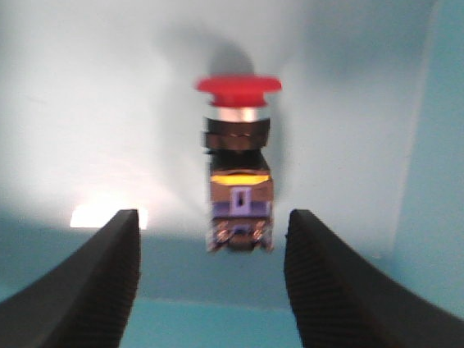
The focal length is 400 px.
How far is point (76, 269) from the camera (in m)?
0.08
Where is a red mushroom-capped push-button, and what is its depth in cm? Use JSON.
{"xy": [234, 91], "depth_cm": 17.9}
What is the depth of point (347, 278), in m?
0.08
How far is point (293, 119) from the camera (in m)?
0.22
